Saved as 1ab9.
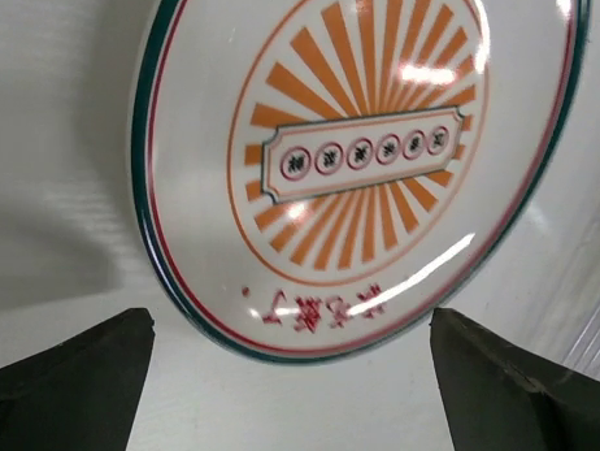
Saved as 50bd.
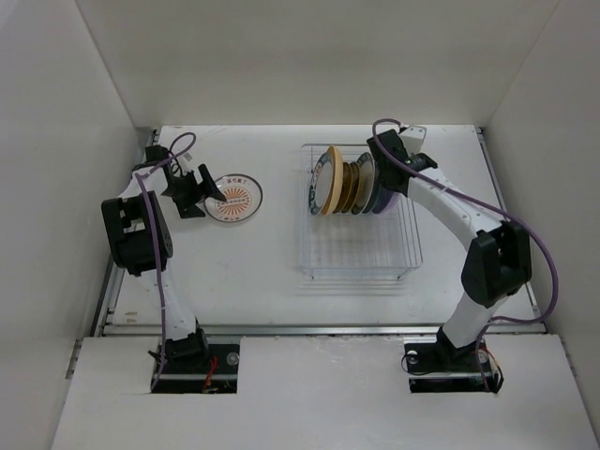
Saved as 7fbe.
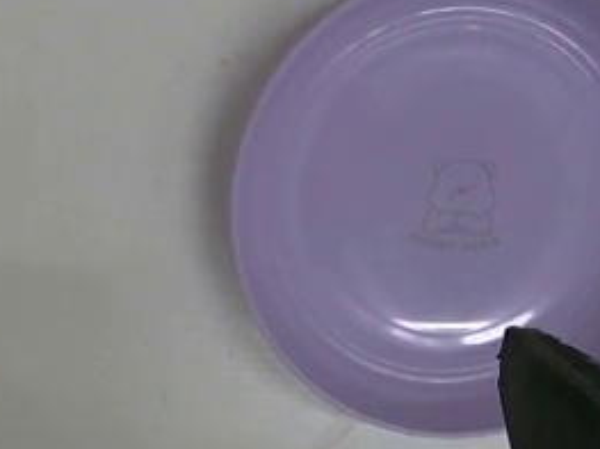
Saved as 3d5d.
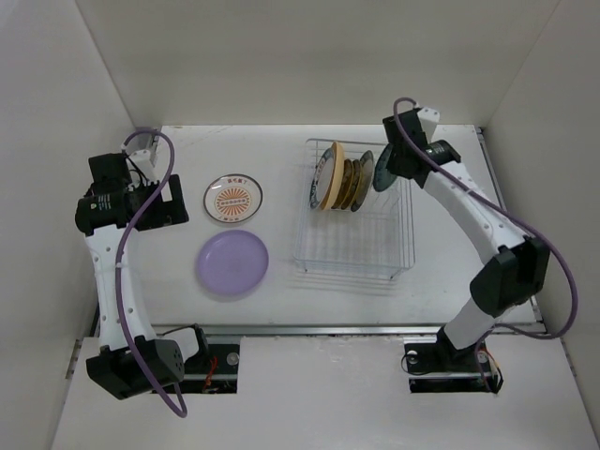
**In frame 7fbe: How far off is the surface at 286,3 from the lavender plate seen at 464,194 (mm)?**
About 110 mm apart.

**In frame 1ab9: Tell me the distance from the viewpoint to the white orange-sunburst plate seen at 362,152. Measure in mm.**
175 mm or so.

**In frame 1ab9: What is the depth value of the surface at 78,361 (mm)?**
103 mm or so.

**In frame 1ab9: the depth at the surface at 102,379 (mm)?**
Its depth is about 115 mm.

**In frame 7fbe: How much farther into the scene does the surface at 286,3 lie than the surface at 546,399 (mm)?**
It's 234 mm farther away.

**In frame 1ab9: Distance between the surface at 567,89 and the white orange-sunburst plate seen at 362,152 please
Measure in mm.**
approx 100 mm

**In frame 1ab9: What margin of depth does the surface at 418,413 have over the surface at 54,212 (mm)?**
Around 180 mm, I think.

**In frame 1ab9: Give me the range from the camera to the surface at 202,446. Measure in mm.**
It's about 209 mm away.

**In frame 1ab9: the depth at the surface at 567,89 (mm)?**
210 mm from the camera.

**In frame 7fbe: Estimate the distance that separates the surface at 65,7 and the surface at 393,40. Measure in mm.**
Close to 131 mm.

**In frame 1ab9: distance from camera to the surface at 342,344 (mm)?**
Close to 205 mm.

